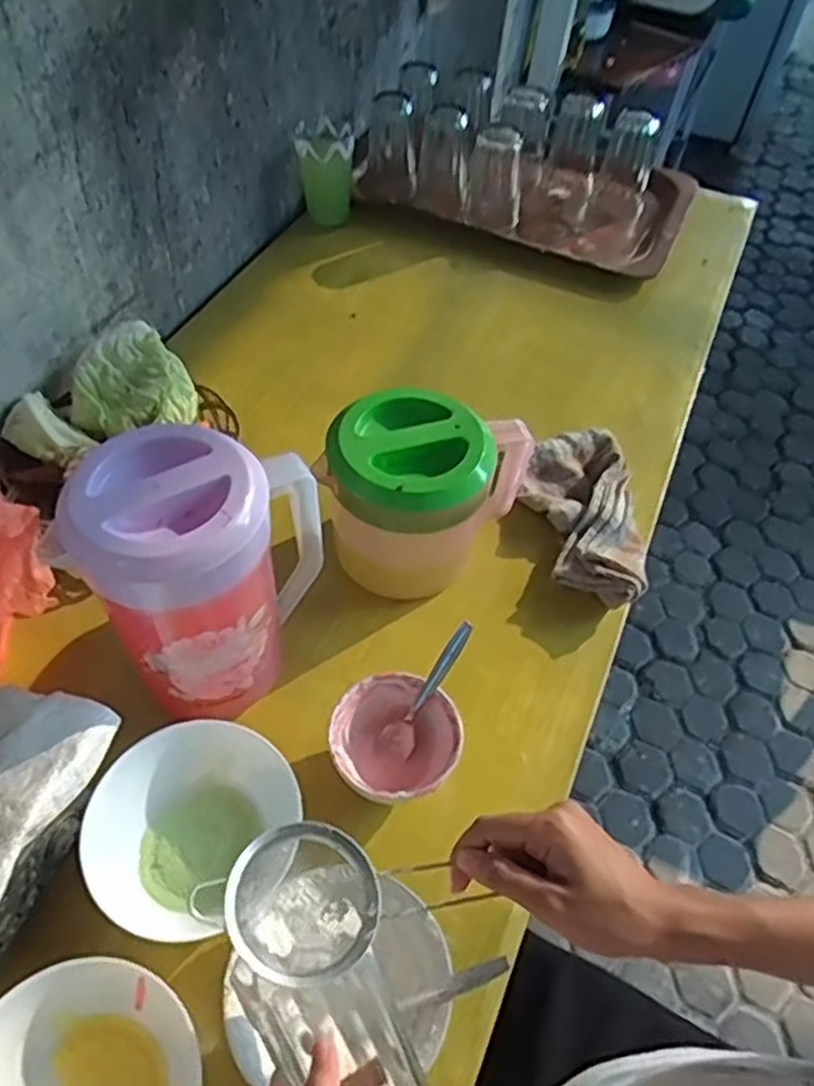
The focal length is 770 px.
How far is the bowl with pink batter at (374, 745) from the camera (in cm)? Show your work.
Endpoints: (327, 737), (464, 737)
True size ≈ 10.6 cm
Size in pixels = 464 - 327 = 137 px
Distance from the camera = focal length × true size / size in pixels = 770 × 10.6 / 137 = 59.6 cm
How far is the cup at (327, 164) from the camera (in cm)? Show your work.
Endpoints: (320, 117), (341, 224)
True size ≈ 14.9 cm
Size in pixels = √((341 - 320)² + (224 - 117)²) = 109 px
Distance from the camera = focal length × true size / size in pixels = 770 × 14.9 / 109 = 105.3 cm
